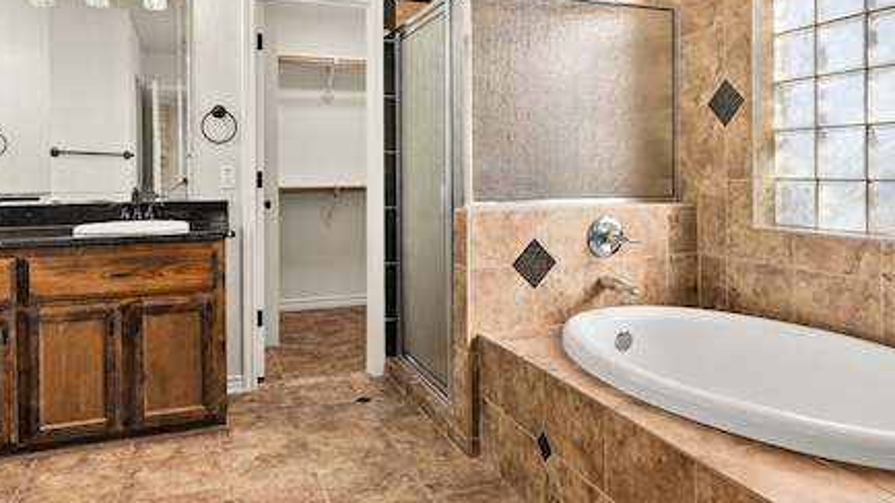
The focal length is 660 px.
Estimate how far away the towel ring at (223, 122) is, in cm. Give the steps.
Endpoints: (220, 104), (220, 145)
True size ≈ 20.4 cm
Apparent size = 145 − 104 = 41 px
Depth = focal length × true size ÷ apparent size = 660 × 20.4 ÷ 41 = 328.4 cm
